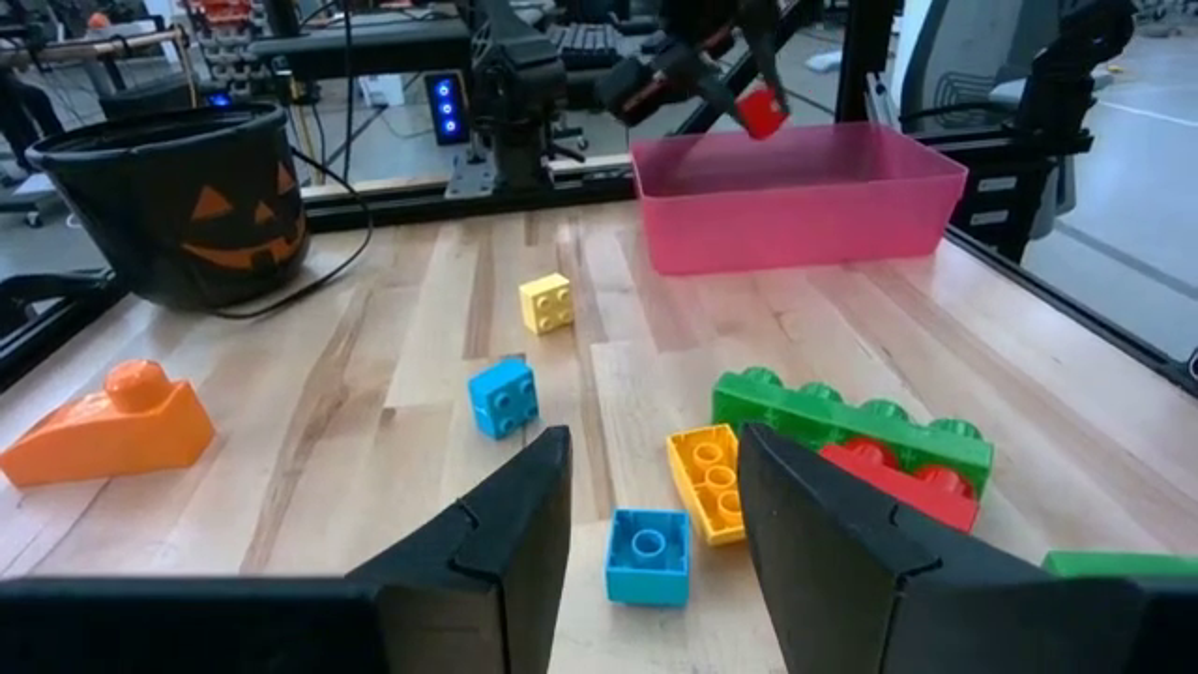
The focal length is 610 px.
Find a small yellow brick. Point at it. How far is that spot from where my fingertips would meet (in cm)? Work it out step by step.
Where the fingertips would meet: at (660, 448), depth: about 11.0 cm
Small yellow brick: at (547, 302), depth: about 42.1 cm
Ahead = object depth - fingertip depth = 42.1 - 11.0 = 31.1 cm
Right of the fingertips: about -4.9 cm
Down from the fingertips: about -4.7 cm
Straight-line distance = sqrt(ahead^2 + right^2 + down^2) = sqrt(31.1^2 + (-4.9)^2 + (-4.7)^2) = 31.8 cm
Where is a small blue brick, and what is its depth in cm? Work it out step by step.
Location: (646, 564)
Opposite edges: (646, 510), (646, 603)
Size in pixels = 603 - 510 = 93 px
Real size: about 3.6 cm
Depth = focal length * real size / size in pixels = 610 * 3.6 / 93 = 23.6 cm
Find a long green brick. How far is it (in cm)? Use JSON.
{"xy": [809, 412], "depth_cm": 28.6}
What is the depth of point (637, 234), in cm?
56.6
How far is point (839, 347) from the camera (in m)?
0.39
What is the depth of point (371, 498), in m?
0.30
